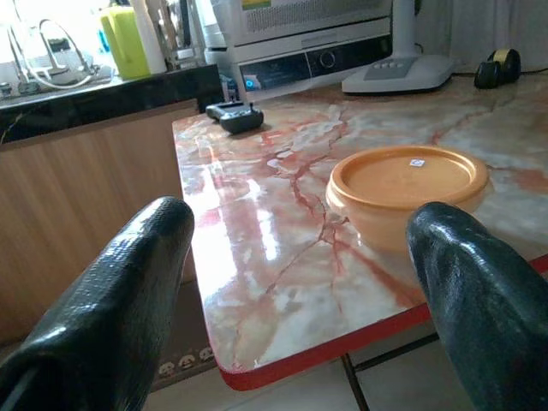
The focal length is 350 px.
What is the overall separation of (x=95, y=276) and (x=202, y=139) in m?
0.644

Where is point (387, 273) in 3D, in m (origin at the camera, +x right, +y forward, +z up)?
(0.085, 0.269, -0.053)

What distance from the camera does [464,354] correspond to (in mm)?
73

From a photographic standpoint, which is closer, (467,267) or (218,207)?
(467,267)

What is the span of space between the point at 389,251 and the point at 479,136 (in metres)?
0.285

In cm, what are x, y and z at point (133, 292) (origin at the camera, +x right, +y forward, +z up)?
(-2.6, 6.3, -1.6)

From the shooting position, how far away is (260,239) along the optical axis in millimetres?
337

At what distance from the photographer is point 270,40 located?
99.4 cm

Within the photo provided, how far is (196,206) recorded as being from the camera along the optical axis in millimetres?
417

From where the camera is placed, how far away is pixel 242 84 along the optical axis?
1.024m

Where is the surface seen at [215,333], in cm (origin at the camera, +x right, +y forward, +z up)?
(-4.3, 24.1, -8.9)

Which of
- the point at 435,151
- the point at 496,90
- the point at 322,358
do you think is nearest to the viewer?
the point at 322,358

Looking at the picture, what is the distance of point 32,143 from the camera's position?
98.8 centimetres

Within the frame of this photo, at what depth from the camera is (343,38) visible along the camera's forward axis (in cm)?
105.3

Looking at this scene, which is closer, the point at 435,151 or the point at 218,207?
the point at 435,151

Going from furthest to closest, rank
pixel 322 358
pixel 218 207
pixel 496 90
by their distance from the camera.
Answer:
pixel 496 90 → pixel 218 207 → pixel 322 358

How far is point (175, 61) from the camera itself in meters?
1.088

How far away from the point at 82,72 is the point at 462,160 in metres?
1.313

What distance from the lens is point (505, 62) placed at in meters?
0.670

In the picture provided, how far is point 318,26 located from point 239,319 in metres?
0.986

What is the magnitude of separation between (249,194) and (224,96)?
750 millimetres

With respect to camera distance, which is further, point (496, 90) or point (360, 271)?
point (496, 90)

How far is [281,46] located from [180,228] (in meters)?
1.030
